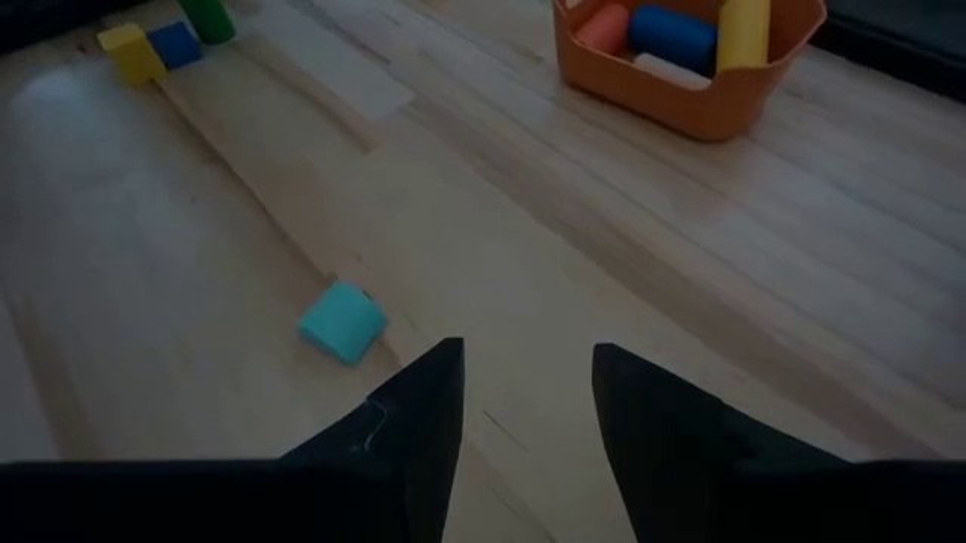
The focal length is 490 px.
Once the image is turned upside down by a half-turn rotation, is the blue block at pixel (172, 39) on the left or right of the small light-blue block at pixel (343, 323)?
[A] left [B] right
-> B
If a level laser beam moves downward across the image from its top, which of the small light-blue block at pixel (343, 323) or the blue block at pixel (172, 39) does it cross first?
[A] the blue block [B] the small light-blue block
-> A
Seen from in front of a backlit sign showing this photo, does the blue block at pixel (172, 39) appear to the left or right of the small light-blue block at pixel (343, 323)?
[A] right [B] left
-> B
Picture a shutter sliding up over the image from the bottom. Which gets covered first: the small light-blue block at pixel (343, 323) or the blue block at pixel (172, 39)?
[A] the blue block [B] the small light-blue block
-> B
